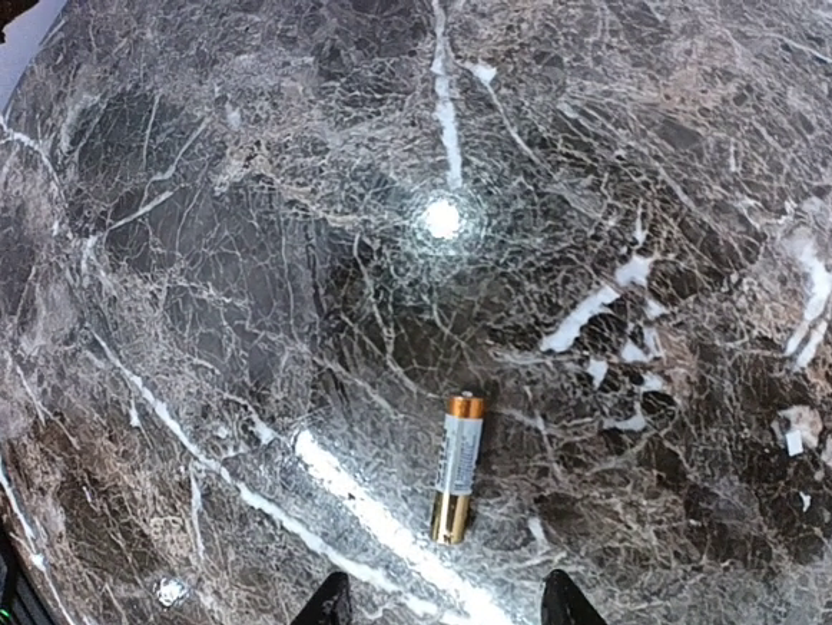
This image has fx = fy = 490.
Q: Looking at the wrist camera feed, what's the up/down separation between the battery @ (463,407) and the gripper's pointing line?
A: up: 1.6cm
Q: Teleop check — nudging the hand 2.2cm forward, would it still be short of the battery @ (463,407)?
A: yes
Q: If I wanted my jaws lined up with the battery @ (463,407), how far would I slide sideways?
A: right: 0.4cm
